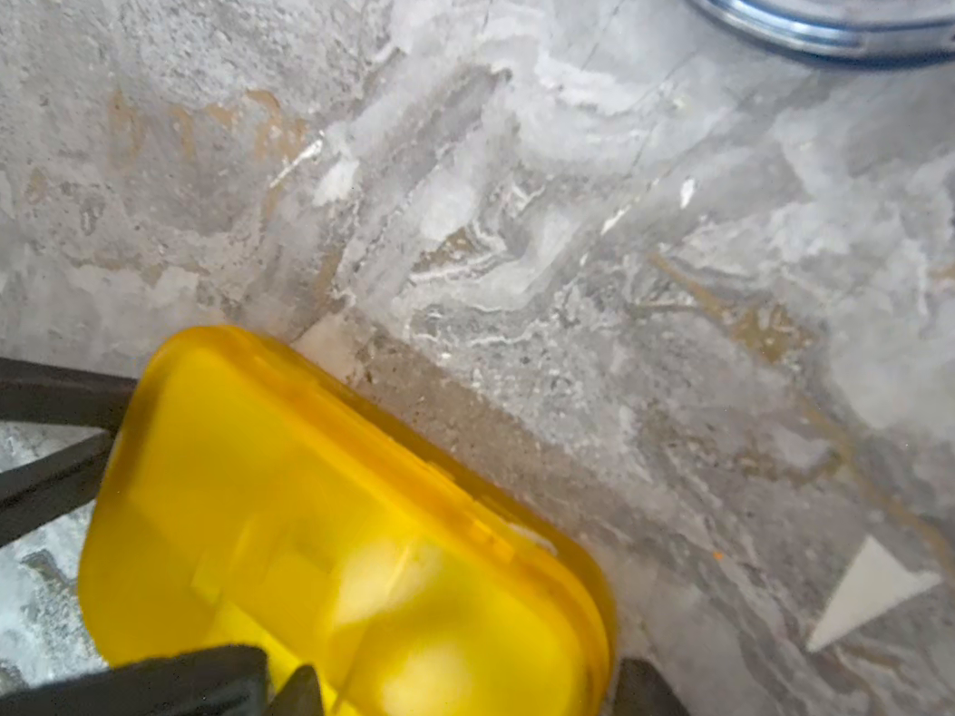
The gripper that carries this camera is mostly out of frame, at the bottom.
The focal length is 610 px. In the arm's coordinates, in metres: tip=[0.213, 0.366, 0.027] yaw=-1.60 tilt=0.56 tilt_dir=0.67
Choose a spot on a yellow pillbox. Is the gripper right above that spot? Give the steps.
Yellow pillbox: at (362, 571)
Where the gripper would land: (484, 700)
Offset right in the image ≈ -0.021 m
Offset up in the image ≈ 0.016 m
Image right, in the arm's axes = (cos(yaw), sin(yaw)) = (cos(-1.60), sin(-1.60)) = (-0.029, -1.000)
Image up, in the arm's axes = (-sin(yaw), cos(yaw)) = (1.000, -0.029)
Move = offset right × image right + offset up × image up = -0.021 × (-0.029, -1.000) + 0.016 × (1.000, -0.029) = (0.017, 0.021) m
New position = tip + move = (0.213, 0.366) + (0.017, 0.021) = (0.230, 0.387) m
Length of the move = √(0.017² + 0.021²) = 0.027 m
Lined up (within 0.02 m)? 0.027 ≥ 0.02, so no
